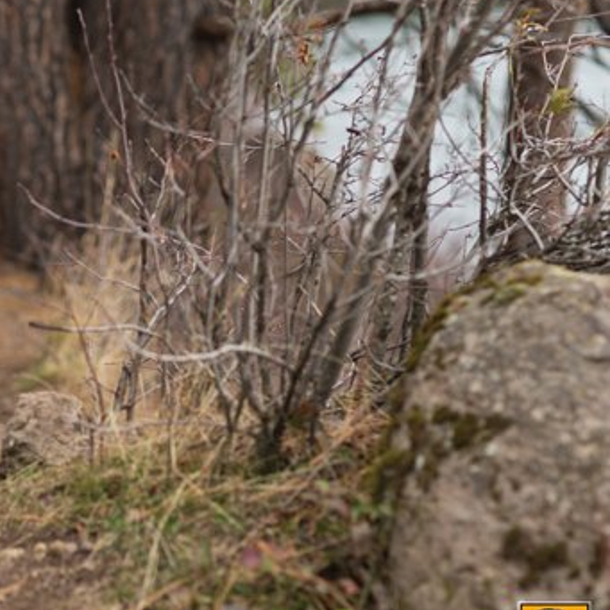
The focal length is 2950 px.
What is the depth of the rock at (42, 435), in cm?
858.6
